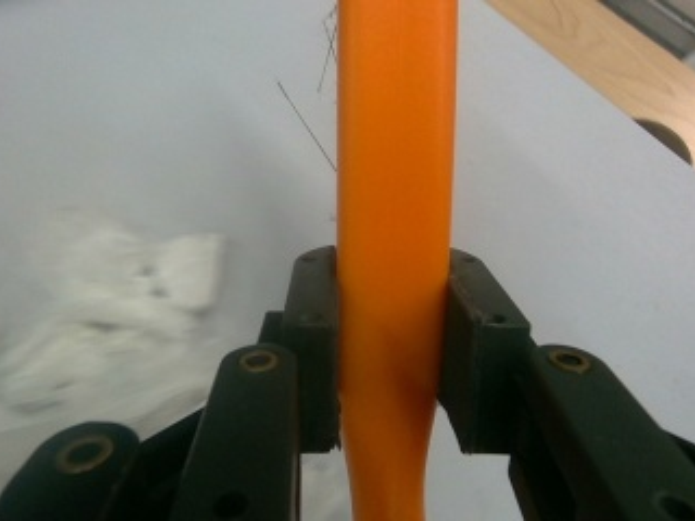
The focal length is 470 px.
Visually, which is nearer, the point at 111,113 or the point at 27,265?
the point at 27,265

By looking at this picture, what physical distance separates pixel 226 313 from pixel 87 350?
0.183 feet

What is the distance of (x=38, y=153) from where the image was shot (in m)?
0.222

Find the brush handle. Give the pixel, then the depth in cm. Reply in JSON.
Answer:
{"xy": [396, 163], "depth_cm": 8.5}

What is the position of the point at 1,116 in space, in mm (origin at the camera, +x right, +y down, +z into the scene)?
(-170, -71, 228)

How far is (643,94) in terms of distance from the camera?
29.7 centimetres

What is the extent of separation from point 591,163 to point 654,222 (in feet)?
0.140

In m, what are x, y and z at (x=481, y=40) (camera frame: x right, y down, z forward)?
(0.079, -0.130, 0.279)

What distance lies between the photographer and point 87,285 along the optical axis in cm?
19.6

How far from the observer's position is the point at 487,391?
0.252ft

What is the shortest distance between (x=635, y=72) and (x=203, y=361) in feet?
1.034

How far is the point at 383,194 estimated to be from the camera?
8.6 cm

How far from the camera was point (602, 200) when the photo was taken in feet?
0.791

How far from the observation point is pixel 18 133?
0.739ft

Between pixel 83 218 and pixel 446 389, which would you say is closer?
pixel 446 389

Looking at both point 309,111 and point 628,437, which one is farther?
point 309,111

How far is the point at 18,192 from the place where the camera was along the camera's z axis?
0.697 feet

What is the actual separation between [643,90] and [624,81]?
0.52 inches

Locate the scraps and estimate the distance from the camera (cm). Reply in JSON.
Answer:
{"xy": [100, 294], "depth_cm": 19.6}
